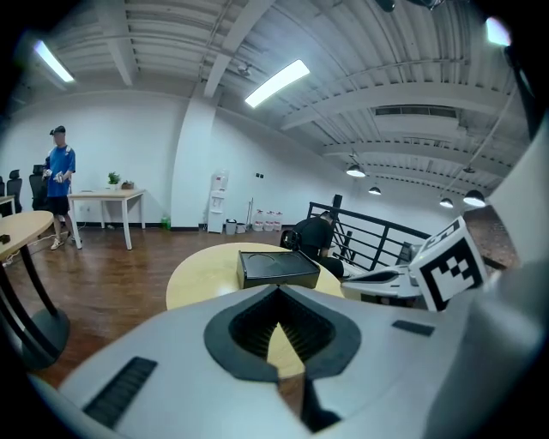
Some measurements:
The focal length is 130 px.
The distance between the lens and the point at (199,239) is 2.09 m.
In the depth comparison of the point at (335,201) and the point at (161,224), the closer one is the point at (161,224).
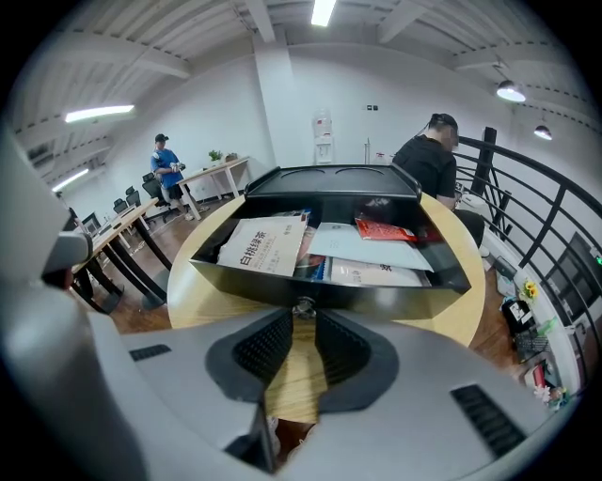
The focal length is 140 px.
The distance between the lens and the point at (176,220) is 2.49 m.
